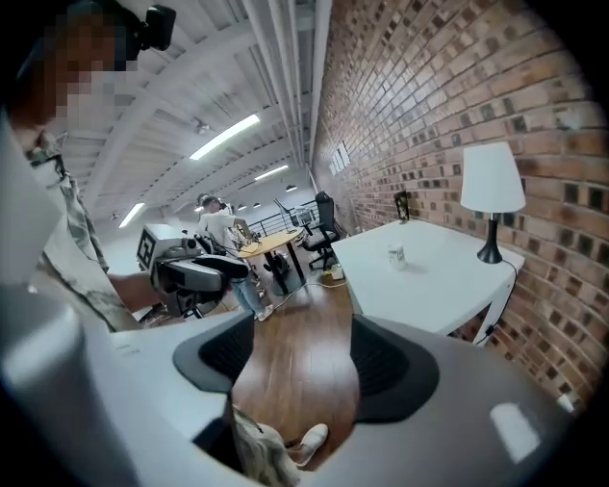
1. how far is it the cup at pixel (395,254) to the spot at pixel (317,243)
About 1.74 m apart.
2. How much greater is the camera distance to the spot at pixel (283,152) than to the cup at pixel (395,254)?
The spot at pixel (283,152) is farther by 3.44 m.
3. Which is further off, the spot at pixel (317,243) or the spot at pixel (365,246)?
The spot at pixel (317,243) is more distant.
